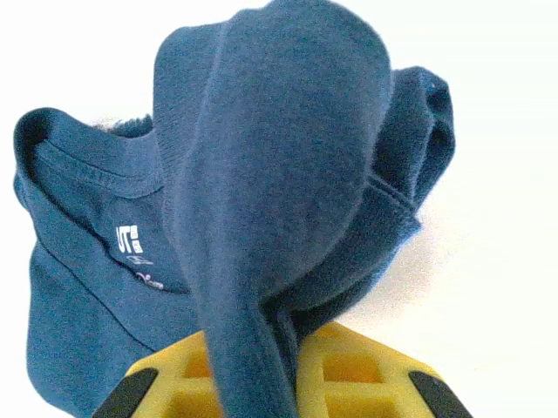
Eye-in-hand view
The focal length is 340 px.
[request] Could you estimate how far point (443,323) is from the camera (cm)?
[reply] 16.1 cm
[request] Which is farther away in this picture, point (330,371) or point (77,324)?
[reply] Point (77,324)
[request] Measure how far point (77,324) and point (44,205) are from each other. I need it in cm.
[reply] 6.3 cm
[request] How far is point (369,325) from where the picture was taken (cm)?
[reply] 17.1 cm
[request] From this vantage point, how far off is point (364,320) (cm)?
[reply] 17.1 cm
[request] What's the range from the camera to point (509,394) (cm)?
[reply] 15.6 cm
